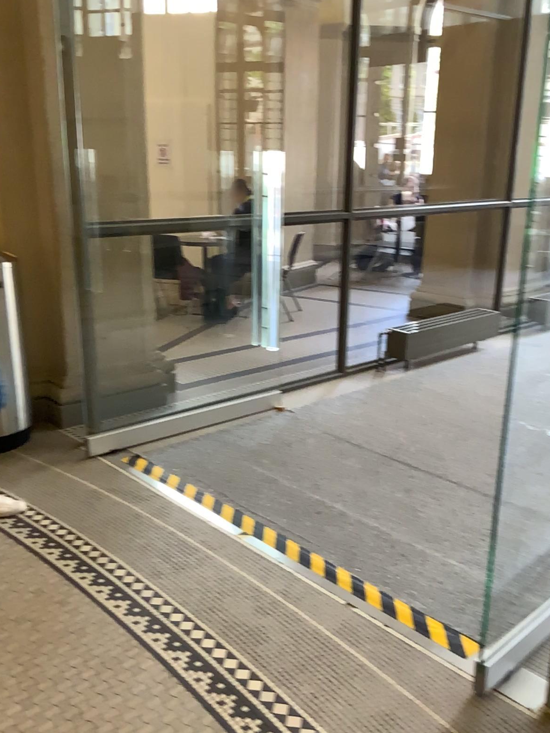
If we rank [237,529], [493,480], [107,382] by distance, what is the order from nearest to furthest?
[237,529], [493,480], [107,382]

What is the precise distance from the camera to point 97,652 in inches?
93.3

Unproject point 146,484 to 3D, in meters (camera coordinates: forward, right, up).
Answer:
(3.59, -0.62, -0.57)

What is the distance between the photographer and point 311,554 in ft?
9.71

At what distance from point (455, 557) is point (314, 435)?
145cm

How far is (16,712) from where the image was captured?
2106mm

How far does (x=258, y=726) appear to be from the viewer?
206cm

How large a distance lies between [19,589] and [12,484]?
3.10 feet

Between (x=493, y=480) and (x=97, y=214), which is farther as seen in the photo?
(x=97, y=214)

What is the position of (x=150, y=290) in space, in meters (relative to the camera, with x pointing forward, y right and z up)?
(4.89, -0.81, 0.49)

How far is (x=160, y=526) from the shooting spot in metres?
3.20

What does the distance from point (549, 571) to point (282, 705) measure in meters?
1.25

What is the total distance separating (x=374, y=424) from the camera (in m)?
4.43

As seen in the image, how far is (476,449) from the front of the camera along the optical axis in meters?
4.06

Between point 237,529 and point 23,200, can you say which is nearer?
point 237,529

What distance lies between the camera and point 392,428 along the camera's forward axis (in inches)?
172

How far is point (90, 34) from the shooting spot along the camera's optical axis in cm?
401

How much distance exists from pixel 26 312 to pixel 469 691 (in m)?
3.22

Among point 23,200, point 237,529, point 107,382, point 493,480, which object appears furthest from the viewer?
point 107,382

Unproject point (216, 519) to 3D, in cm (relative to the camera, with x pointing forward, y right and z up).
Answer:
(324, -25, -67)

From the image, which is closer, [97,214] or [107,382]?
[97,214]

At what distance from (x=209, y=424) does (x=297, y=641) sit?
2.16 meters

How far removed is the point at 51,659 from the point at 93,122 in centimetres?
290
